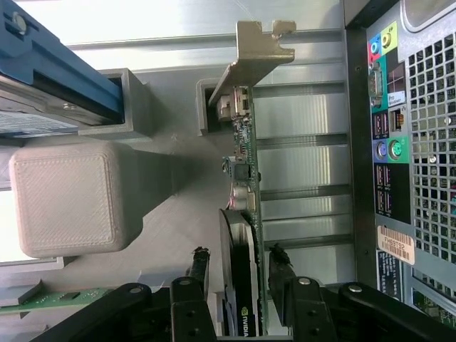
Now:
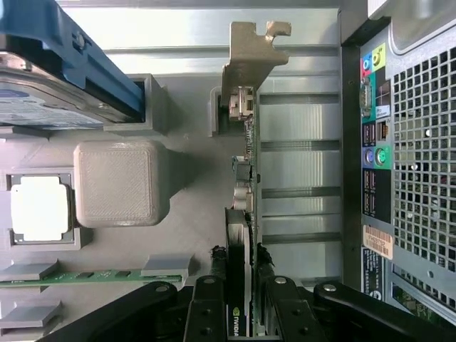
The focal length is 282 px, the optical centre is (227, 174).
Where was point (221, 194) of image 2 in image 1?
[214, 199]
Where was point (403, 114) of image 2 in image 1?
[422, 100]
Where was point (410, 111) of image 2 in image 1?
[430, 96]
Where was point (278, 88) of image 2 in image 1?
[275, 79]
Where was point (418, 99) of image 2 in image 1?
[440, 81]
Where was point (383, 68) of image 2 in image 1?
[395, 49]
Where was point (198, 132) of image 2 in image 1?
[189, 132]
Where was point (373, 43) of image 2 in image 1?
[382, 23]
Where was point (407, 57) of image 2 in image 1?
[424, 34]
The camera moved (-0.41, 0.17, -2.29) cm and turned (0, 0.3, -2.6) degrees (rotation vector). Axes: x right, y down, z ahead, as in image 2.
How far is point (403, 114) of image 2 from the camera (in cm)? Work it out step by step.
Match in image 1: (422, 100)
Lens distortion: small
With the camera's turn undone = (422, 100) rotated by (0, -0.3, 2.6) degrees = (423, 109)
Shift in x = 423 - 403 = 20 px
Pixels from centre = 423 - 227 = 196 px
Depth = (focal length * move right - pixels from centre * move ahead) / shift = (282 * (-0.41) - 196 * (-2.29)) / 20 = (-115.62 - (-448.84)) / 20 = 333.22 / 20 = 16.7 cm
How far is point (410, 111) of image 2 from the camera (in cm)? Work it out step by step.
Match in image 1: (430, 96)
Lens distortion: small
With the camera's turn undone = (430, 96) rotated by (0, -0.3, 2.6) degrees = (431, 106)
Shift in x = 431 - 410 = 21 px
Pixels from centre = 431 - 227 = 204 px
Depth = (focal length * move right - pixels from centre * move ahead) / shift = (282 * (-0.41) - 204 * (-2.29)) / 21 = (-115.62 - (-467.16)) / 21 = 351.54 / 21 = 16.7 cm
